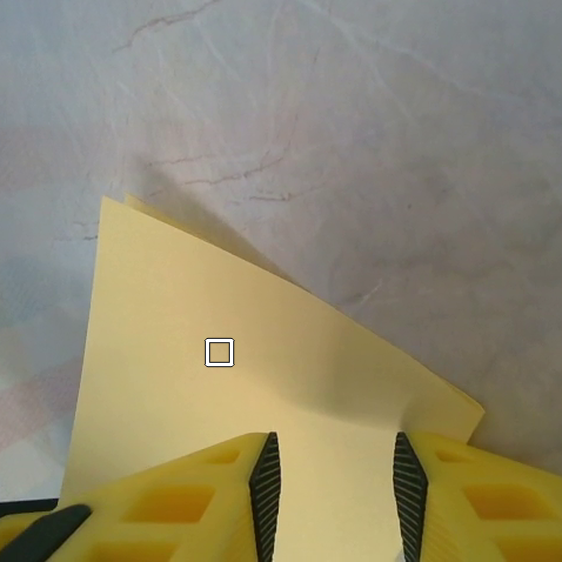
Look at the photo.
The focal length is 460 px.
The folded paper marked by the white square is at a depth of 11.5cm.
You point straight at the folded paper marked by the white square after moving 2.9cm to the left and 0.6cm up.
